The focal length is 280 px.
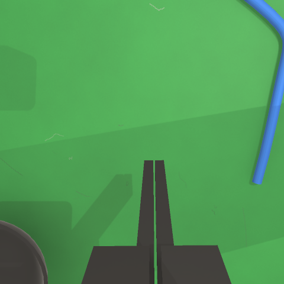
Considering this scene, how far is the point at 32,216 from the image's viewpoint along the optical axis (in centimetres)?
22.5

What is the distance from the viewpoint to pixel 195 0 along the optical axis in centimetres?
18.3

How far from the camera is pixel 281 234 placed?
0.214 meters

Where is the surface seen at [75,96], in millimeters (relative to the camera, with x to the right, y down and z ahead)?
(-48, -32, 201)

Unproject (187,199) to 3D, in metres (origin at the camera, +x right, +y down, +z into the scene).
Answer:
(0.035, 0.044, 0.213)

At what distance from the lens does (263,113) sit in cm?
19.5

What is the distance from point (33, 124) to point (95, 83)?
0.183 ft

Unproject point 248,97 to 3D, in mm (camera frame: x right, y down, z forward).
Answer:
(74, -31, 194)

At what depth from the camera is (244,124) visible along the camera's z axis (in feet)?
0.650

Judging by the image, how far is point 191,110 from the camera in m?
0.198

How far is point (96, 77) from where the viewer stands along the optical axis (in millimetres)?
197

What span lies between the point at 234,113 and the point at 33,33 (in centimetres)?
15.0

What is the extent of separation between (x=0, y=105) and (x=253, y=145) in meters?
0.186

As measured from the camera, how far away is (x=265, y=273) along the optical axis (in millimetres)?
223

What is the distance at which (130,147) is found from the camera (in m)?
0.207

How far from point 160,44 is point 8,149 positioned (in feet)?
0.444
